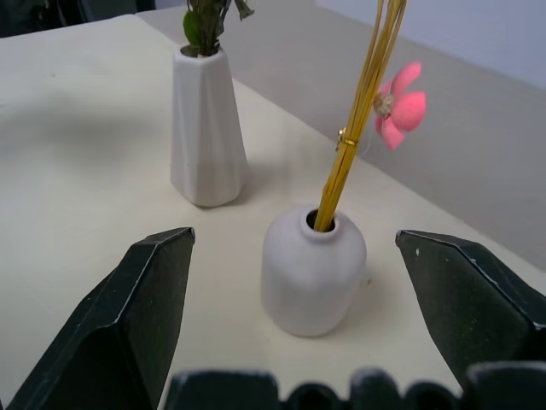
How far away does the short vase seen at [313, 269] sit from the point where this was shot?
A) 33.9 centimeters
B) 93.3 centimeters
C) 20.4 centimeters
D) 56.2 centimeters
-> C
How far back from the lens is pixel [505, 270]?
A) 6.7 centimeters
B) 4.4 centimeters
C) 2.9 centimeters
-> A
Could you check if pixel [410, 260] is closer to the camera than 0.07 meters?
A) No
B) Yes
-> A
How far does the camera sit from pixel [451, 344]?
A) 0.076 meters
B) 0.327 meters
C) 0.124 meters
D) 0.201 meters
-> A
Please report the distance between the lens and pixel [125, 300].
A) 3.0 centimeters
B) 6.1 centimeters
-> B
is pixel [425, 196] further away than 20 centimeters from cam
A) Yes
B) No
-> A
